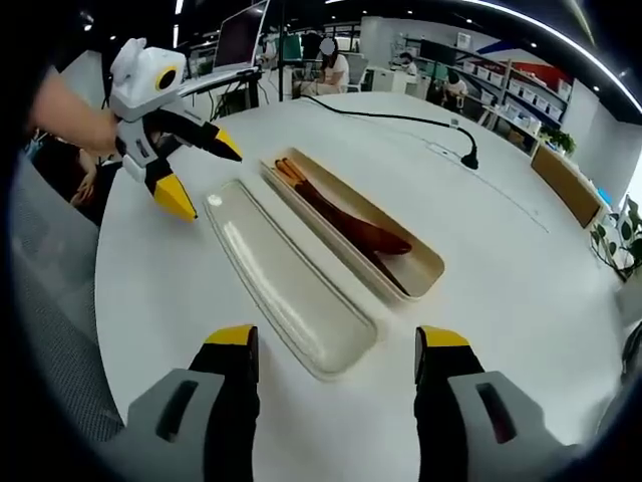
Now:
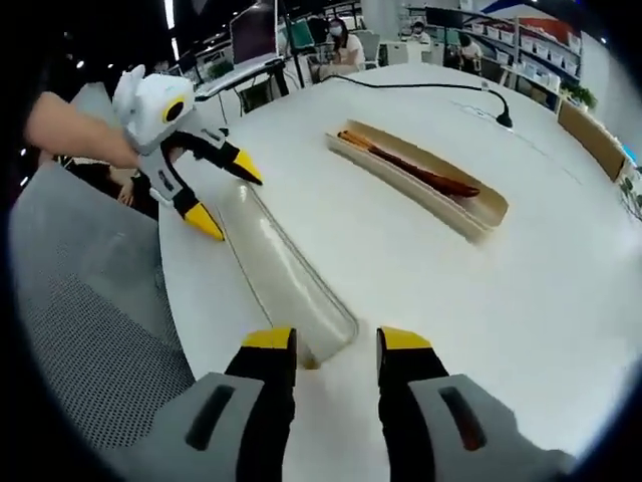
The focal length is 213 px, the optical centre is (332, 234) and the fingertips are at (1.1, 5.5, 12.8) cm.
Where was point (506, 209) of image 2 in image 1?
[441, 272]
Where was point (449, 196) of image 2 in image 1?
[372, 253]
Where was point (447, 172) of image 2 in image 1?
[382, 221]
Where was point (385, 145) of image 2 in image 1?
[319, 180]
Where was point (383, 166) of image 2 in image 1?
[304, 207]
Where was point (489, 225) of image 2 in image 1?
[411, 295]
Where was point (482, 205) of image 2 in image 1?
[415, 263]
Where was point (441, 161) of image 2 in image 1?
[375, 208]
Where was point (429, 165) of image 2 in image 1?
[362, 211]
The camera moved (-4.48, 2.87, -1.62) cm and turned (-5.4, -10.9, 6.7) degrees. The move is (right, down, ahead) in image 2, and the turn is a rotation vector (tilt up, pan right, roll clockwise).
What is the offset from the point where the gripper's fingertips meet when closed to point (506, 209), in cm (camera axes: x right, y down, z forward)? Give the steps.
Same point in image 1: (441, 272)
Lens distortion: too large to triangulate
Depth by eye ≈ 14.2 cm
Right of the camera ≈ 15.5 cm
Down from the camera ≈ -2.2 cm
Offset = (right, down, depth) - fingertips = (15.5, -2.2, 14.2) - (1.1, 5.5, 12.8) = (14.4, -7.7, 1.4) cm
If I closed now, would that point be between the fingertips? no
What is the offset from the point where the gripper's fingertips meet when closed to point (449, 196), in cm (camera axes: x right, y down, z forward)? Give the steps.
Same point in image 1: (372, 253)
Lens distortion: too large to triangulate
Depth by eye ≈ 18.2 cm
Right of the camera ≈ 11.4 cm
Down from the camera ≈ -3.7 cm
Offset = (right, down, depth) - fingertips = (11.4, -3.7, 18.2) - (1.1, 5.5, 12.8) = (10.3, -9.2, 5.4) cm
If I closed now, would that point be between the fingertips? no
